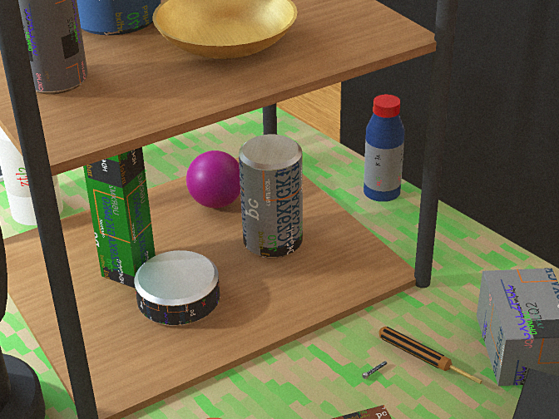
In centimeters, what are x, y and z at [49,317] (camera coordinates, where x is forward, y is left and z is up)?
(96.5, 23.3, -10.9)

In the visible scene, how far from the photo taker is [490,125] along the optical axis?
4.887ft

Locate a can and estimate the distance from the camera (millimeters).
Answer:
(177, 288), 944 millimeters

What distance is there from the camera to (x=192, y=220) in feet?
3.584

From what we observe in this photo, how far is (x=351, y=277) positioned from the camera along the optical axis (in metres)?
1.007

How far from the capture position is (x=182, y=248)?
105.2cm

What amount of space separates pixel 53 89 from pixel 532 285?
479 millimetres

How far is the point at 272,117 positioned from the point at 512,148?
469 mm

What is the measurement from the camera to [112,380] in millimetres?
893

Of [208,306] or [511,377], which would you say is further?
[208,306]

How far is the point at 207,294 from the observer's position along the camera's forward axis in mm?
942

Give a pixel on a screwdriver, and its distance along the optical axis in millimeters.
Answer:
(421,351), 913 millimeters

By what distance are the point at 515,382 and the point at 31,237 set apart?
54.8cm

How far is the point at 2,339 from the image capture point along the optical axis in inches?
37.51

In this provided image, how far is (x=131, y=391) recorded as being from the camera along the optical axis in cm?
88.1

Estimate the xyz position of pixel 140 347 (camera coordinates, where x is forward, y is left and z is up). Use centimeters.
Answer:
(92.7, 13.6, -13.5)

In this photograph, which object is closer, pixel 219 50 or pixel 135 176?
pixel 219 50

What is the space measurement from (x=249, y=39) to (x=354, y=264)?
0.297 metres

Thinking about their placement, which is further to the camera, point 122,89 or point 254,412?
point 254,412

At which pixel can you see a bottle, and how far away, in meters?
(383, 150), 1.089 meters
